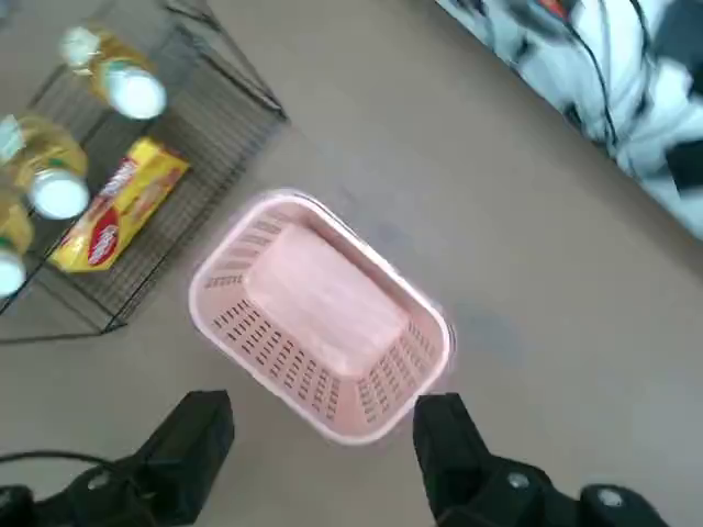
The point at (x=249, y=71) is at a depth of 62.2 cm.
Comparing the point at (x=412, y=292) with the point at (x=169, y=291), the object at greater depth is the point at (x=169, y=291).
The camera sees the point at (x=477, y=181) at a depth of 64.2 cm.
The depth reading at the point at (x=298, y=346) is 63.2 cm.
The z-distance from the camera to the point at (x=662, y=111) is 59.6 cm.
